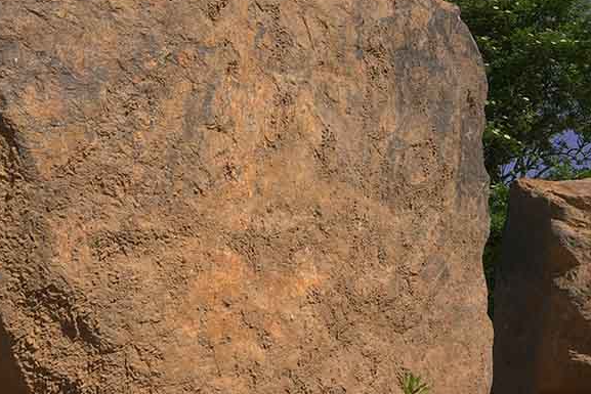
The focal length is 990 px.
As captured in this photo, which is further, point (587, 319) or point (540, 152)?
point (540, 152)

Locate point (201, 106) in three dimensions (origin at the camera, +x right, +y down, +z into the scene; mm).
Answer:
(-301, -289, 3154)

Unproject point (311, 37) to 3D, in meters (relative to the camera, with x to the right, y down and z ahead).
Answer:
(0.06, -0.58, 3.60)

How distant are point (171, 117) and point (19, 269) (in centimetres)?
68

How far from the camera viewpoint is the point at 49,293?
2.82 metres

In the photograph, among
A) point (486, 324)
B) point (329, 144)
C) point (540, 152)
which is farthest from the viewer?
point (540, 152)

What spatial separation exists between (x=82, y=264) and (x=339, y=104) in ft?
4.11

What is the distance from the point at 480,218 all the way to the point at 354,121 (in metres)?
0.93

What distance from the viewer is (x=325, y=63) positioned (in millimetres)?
3641

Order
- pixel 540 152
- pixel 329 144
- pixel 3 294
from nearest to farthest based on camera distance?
pixel 3 294
pixel 329 144
pixel 540 152

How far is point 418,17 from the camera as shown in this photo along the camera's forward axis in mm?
4084

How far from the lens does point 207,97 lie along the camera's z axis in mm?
3176

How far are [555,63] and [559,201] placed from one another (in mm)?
10048

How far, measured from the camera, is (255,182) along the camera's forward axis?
10.9 feet

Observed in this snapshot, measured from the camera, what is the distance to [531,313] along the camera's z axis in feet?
15.8

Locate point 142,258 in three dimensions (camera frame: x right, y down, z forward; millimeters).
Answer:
(-462, 187, 2986)

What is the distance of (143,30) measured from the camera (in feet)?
9.97

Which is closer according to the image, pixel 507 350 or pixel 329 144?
pixel 329 144

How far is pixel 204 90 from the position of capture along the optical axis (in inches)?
125

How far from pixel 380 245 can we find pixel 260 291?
64 centimetres

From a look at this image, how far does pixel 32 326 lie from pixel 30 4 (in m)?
0.94

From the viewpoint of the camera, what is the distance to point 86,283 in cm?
286

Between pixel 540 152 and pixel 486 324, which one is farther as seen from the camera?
pixel 540 152
